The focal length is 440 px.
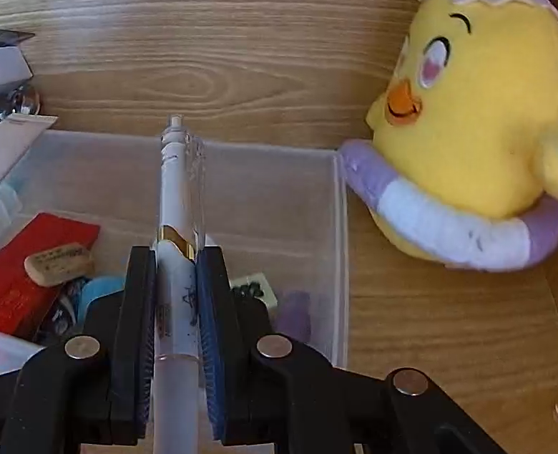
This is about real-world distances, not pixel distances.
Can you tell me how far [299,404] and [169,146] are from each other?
107mm

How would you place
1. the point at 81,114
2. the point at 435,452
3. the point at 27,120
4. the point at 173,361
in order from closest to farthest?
the point at 435,452 → the point at 173,361 → the point at 27,120 → the point at 81,114

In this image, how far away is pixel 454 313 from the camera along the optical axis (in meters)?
0.269

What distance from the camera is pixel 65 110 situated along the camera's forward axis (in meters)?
0.365

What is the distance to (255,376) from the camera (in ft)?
0.270

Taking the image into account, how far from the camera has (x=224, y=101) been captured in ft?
1.189

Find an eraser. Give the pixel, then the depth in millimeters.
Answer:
(57, 263), 243 millimeters

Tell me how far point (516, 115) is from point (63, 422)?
0.223 m

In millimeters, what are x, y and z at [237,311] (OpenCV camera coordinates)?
(-9, 19, 98)

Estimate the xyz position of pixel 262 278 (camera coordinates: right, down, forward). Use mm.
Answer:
(-9, 30, 260)

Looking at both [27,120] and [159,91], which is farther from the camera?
[159,91]

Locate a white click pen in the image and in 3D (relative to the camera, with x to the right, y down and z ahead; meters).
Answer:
(175, 251), at (-0.029, 0.007, 0.123)

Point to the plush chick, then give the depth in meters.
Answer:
(486,122), 0.206 meters

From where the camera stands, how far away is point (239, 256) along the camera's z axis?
0.970 ft

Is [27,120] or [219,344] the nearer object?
[219,344]

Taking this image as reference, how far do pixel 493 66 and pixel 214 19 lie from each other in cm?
21.7

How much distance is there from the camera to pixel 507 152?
205 mm

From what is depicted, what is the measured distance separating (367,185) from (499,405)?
0.154 m

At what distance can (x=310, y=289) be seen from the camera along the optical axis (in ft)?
0.902

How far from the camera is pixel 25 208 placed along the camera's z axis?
1.021 ft
